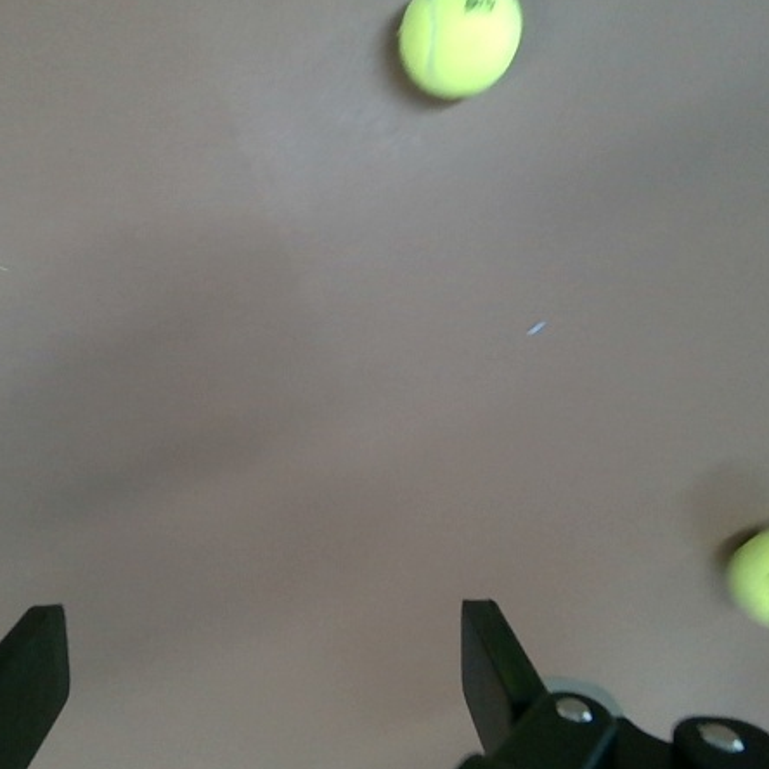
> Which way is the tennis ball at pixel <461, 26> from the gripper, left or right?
right
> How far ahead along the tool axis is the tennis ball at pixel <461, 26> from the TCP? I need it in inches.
8.9
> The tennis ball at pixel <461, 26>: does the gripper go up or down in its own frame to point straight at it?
up
